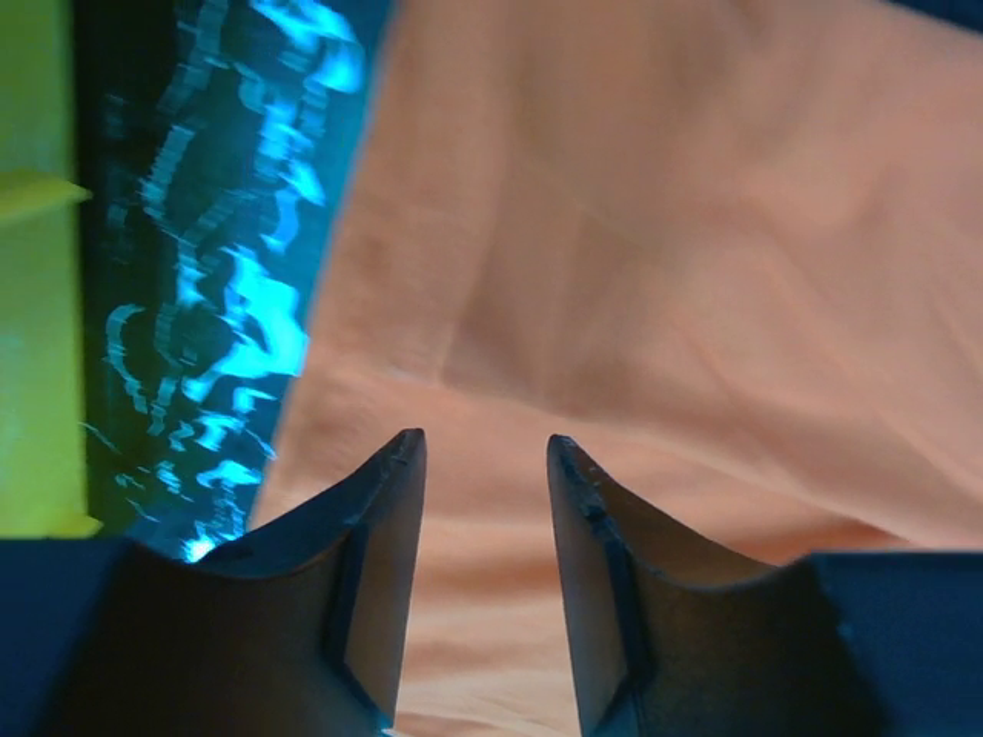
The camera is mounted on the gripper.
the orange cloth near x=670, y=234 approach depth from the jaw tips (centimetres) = 3.8
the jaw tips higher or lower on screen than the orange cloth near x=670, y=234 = lower
